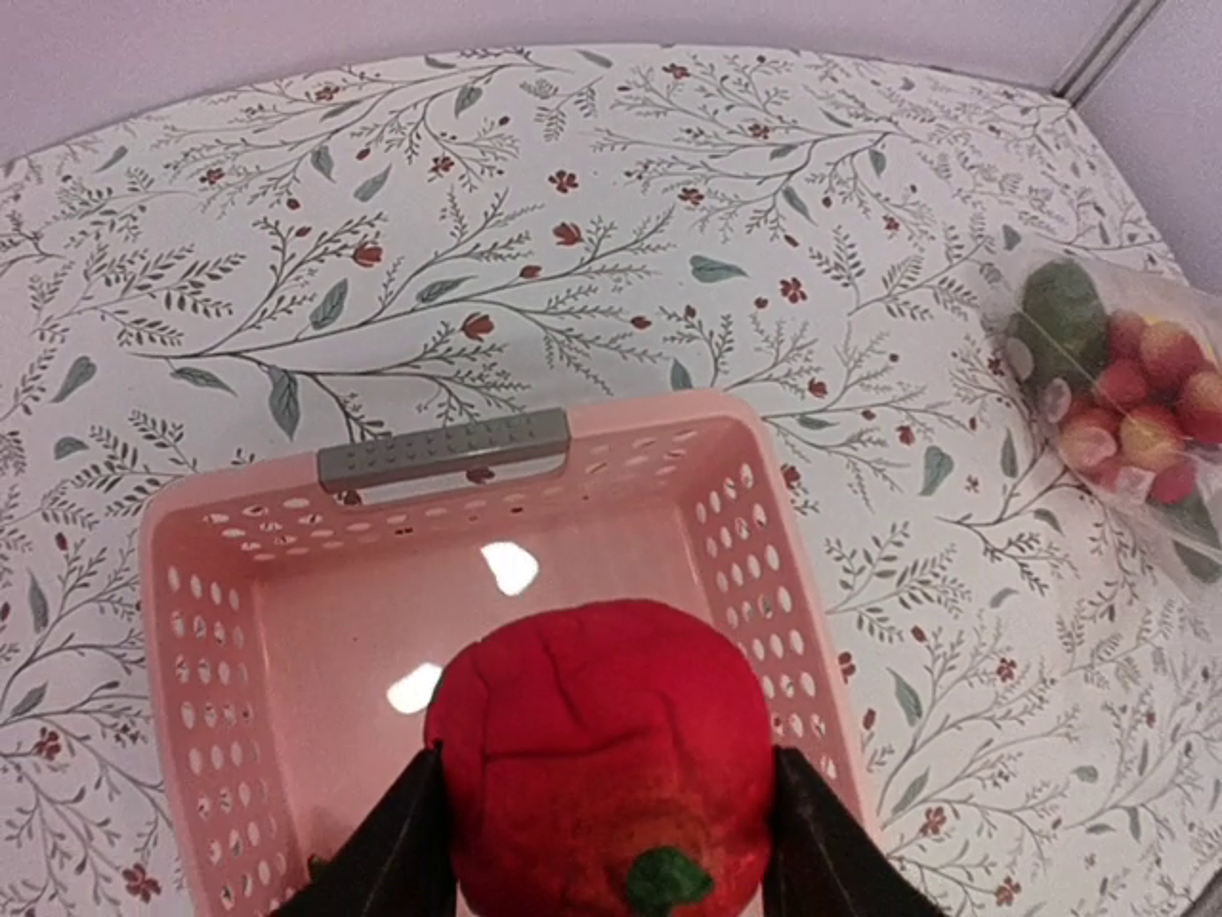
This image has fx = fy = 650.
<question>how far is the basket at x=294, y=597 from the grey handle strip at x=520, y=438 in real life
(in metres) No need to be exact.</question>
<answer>around 0.13 m</answer>
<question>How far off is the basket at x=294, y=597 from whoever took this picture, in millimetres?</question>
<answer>around 244 mm</answer>
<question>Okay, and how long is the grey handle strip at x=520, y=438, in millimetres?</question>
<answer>around 79 mm</answer>
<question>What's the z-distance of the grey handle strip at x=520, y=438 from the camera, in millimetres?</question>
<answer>around 199 mm</answer>
